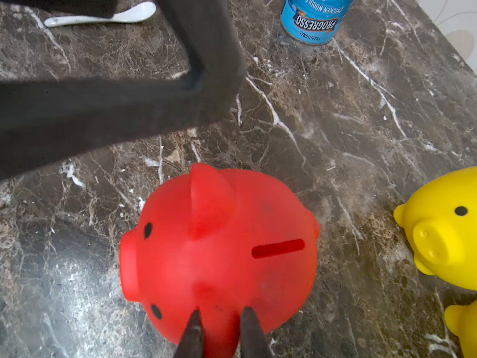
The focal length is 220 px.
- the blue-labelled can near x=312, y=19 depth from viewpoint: 287 mm
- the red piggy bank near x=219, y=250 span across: 97 mm
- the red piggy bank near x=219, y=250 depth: 95 mm
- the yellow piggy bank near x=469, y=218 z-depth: 172 mm
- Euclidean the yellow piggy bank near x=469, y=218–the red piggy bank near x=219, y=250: 209 mm
